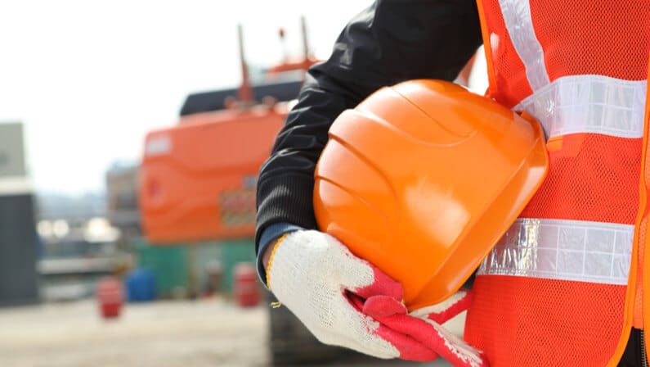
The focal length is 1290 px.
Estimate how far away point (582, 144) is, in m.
1.244
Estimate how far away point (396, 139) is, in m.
1.284
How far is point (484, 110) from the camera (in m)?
1.311
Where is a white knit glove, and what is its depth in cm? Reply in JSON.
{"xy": [360, 302], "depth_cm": 131.9}
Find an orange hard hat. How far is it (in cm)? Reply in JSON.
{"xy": [427, 182], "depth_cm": 126.6}
